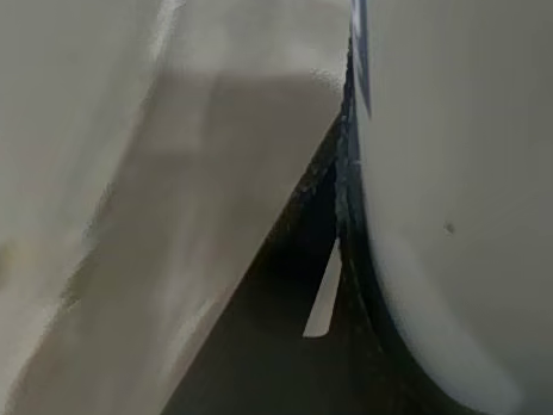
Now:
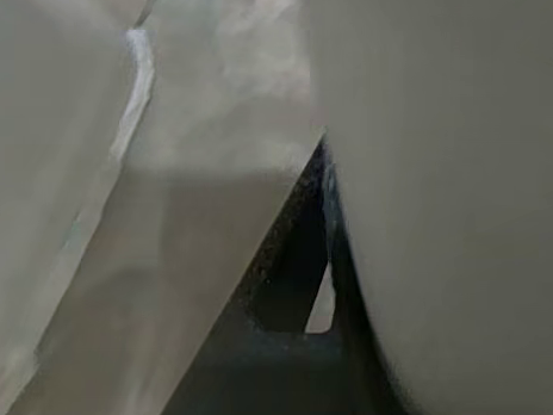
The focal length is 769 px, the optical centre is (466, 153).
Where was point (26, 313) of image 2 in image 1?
[80, 197]
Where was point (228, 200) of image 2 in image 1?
[257, 101]
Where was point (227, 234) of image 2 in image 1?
[256, 131]
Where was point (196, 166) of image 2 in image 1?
[227, 68]
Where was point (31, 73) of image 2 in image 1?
out of view
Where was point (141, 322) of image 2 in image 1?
[180, 208]
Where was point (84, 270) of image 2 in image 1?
[128, 160]
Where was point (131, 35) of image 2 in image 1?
out of view
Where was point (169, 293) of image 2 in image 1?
[205, 184]
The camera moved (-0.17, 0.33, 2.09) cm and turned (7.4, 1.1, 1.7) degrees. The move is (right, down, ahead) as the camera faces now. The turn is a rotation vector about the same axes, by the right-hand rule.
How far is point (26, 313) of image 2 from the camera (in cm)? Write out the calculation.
Match in image 1: (80, 197)
Lens distortion: small
With the camera's turn undone = (80, 197) rotated by (-7.4, -1.1, -1.7) degrees = (58, 311)
Shift in x = 58 - 26 = 32 px
Pixels from centre = 58 - 466 = -408 px
Depth = (focal length * move right - pixels from centre * move ahead) / shift = (769 * (-0.17) - (-408) * 2.09) / 32 = (-130.73 - (-852.72)) / 32 = 721.99 / 32 = 22.6 cm
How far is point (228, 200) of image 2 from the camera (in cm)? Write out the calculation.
Match in image 1: (257, 101)
Lens distortion: small
With the camera's turn undone = (257, 101) rotated by (-7.4, -1.1, -1.7) degrees = (241, 207)
Shift in x = 241 - 228 = 13 px
Pixels from centre = 241 - 466 = -225 px
Depth = (focal length * move right - pixels from centre * move ahead) / shift = (769 * (-0.17) - (-225) * 2.09) / 13 = (-130.73 - (-470.25)) / 13 = 339.52 / 13 = 26.1 cm
